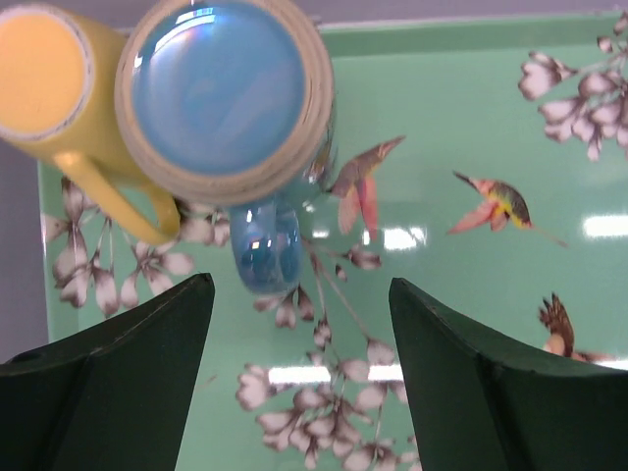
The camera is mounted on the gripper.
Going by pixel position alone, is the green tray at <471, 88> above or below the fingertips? In the shot, the green tray at <471, 88> is above the fingertips.
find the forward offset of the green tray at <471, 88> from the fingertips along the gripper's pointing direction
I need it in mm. Roughly 146 millimetres ahead of the tips.
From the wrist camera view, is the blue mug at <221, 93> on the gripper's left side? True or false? true
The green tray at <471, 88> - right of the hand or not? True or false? true
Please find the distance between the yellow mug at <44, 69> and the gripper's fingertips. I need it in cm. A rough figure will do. About 14 centimetres from the yellow mug at <44, 69>.
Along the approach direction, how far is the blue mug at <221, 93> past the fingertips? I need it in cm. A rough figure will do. Approximately 5 centimetres.
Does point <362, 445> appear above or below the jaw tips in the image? Point <362, 445> appears below the jaw tips in the image.
